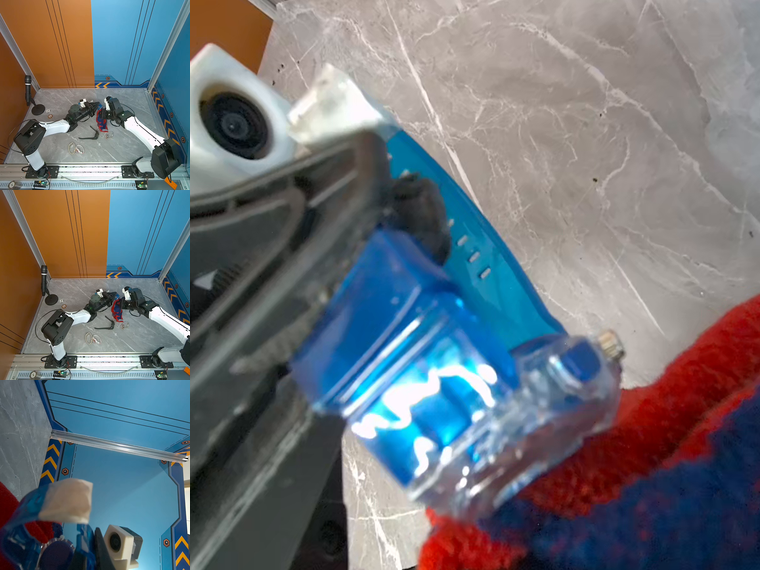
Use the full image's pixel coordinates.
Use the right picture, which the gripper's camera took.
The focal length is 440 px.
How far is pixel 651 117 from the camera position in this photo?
29.3cm

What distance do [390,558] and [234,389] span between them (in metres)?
0.32

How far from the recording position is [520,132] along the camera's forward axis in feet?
1.18

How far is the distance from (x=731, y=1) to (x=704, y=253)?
0.16 m

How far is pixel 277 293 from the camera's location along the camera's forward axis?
2.49 inches

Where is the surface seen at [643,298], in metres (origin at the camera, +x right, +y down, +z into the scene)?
(0.106, 0.008, 0.266)

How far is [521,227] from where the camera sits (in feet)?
1.10

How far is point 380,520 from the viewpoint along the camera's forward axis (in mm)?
349

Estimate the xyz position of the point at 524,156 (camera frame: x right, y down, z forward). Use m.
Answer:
(0.040, -0.094, 0.350)

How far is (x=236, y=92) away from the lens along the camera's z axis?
0.15 meters

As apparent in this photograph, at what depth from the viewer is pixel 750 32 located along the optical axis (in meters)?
0.27

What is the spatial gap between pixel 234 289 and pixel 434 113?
15.30 inches

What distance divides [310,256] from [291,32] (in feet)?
2.29

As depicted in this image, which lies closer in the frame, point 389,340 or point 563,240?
point 389,340

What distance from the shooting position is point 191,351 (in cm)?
6.9

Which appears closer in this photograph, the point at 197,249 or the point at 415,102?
the point at 197,249

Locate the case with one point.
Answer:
(489, 399)
